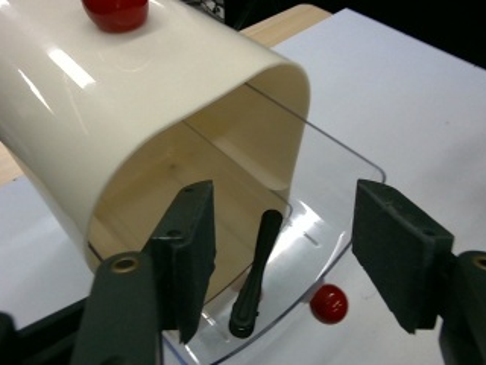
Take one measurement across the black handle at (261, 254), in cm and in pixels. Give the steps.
Physical span ≈ 7.7 cm
Opposite edges: (237, 337), (275, 210)
Span in the image = √((275 - 237)² + (337 - 210)²) = 133 px
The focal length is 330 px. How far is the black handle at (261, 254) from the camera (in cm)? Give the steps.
Distance = focal length × physical span / span in the image = 330 × 7.7 / 133 = 19.1 cm
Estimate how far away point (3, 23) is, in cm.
13.9
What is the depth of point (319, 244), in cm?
28.4
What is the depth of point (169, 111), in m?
0.108
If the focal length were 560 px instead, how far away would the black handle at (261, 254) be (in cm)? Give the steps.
Distance = focal length × physical span / span in the image = 560 × 7.7 / 133 = 32.4 cm
